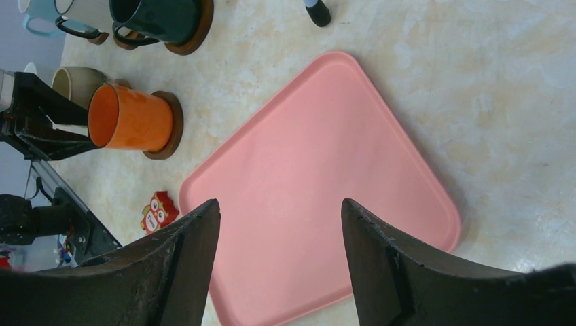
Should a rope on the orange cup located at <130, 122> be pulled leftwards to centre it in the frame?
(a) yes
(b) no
(b)

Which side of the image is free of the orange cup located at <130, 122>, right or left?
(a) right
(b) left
(a)

